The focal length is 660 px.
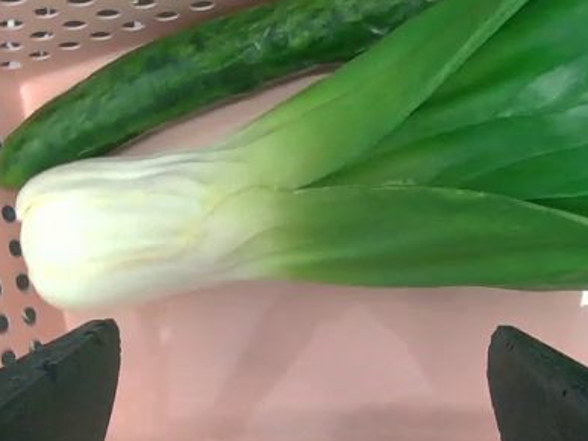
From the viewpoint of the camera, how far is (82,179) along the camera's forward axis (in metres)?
0.24

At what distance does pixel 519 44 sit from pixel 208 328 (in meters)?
0.17

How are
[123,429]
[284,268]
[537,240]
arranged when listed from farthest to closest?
[123,429] → [284,268] → [537,240]

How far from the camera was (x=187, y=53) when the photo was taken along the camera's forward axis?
24.0 centimetres

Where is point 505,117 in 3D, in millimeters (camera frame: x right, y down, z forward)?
(53, -26, 165)

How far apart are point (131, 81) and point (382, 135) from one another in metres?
0.11

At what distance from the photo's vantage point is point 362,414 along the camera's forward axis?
256mm

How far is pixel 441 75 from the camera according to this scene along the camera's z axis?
168 millimetres

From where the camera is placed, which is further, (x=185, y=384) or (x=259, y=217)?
(x=185, y=384)

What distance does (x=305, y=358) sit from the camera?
26.3 centimetres

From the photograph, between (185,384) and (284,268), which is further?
(185,384)

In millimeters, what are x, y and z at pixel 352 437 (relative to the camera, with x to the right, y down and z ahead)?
(24, 87, 257)

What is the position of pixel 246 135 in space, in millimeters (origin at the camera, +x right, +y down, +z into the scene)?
(-15, -27, 215)

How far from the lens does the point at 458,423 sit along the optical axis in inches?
9.59

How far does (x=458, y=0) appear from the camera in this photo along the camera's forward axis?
0.18 m

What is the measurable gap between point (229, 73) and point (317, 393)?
12.9 centimetres

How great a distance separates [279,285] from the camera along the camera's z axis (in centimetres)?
26.3

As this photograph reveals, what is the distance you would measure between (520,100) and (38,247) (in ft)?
0.57

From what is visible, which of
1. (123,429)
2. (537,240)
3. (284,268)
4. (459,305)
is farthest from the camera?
(123,429)

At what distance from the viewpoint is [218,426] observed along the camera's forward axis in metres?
0.28

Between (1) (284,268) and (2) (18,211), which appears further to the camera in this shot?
(2) (18,211)

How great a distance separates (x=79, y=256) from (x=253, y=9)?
0.11 meters

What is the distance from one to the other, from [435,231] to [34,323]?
0.19 metres
